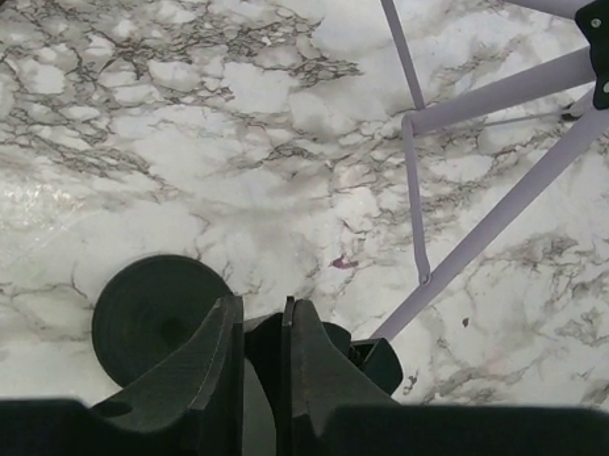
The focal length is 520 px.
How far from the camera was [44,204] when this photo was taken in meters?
0.36

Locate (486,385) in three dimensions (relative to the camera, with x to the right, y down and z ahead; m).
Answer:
(0.182, 0.158, 0.515)

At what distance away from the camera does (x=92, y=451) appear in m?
0.04

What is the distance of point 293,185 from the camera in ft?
1.44

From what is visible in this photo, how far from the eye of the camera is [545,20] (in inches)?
21.81

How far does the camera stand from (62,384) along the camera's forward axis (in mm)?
364

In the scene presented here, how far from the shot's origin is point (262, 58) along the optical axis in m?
0.43

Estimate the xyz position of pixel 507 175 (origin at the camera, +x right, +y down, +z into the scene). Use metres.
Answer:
(0.205, -0.053, 0.530)

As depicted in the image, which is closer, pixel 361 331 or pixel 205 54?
pixel 205 54

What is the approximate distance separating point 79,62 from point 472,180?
365 millimetres

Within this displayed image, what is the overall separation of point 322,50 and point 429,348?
0.29m

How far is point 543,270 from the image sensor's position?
1.795ft

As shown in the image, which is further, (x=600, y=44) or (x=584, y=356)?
(x=584, y=356)

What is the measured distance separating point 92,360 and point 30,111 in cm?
18.5

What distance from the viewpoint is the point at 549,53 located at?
0.56m

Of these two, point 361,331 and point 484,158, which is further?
point 484,158

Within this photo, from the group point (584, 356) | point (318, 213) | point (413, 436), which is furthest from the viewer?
point (584, 356)

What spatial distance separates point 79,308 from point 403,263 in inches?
10.98

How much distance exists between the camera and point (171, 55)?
40.0 centimetres

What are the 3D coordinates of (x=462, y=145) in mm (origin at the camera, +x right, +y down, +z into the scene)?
(153, -80, 508)

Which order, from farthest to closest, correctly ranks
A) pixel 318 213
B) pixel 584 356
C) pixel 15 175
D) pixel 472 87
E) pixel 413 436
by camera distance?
pixel 584 356
pixel 472 87
pixel 318 213
pixel 15 175
pixel 413 436

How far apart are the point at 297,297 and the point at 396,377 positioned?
27.4 centimetres

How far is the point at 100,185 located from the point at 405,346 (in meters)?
0.30
